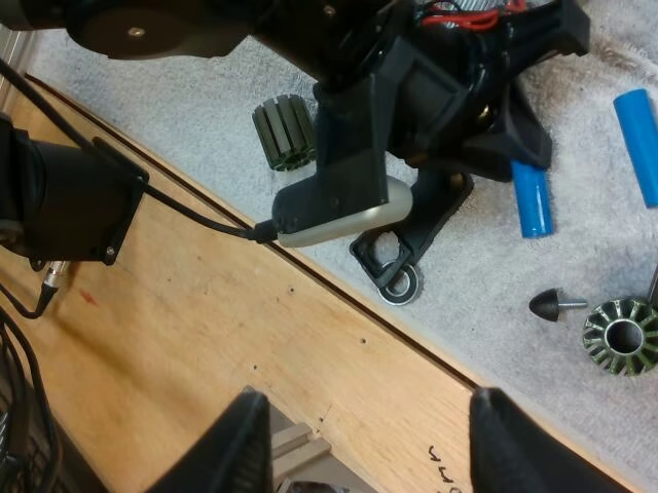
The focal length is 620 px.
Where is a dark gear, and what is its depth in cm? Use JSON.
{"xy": [619, 337], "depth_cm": 32.6}
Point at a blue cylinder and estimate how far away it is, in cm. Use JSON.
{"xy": [534, 200], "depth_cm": 37.1}
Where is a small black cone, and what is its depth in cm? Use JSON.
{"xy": [550, 304], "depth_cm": 36.5}
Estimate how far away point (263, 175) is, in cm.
48.6
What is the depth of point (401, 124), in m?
0.304
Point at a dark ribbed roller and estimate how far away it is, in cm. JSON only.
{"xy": [285, 133], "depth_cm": 43.4}
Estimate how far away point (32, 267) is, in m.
0.579
